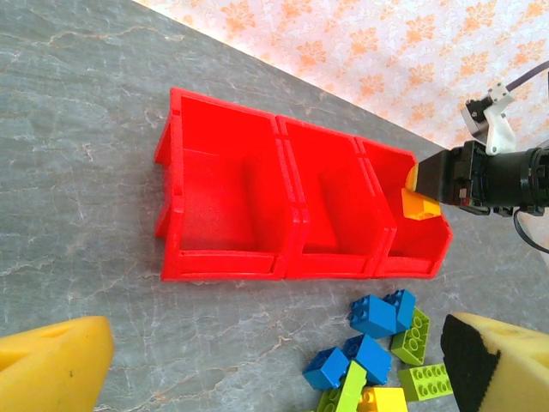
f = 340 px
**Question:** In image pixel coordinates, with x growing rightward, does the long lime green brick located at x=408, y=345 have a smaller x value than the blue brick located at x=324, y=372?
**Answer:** No.

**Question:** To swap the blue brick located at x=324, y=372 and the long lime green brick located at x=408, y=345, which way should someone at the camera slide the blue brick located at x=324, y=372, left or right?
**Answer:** Right.

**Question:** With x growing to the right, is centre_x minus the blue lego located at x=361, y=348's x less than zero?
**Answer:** Yes.

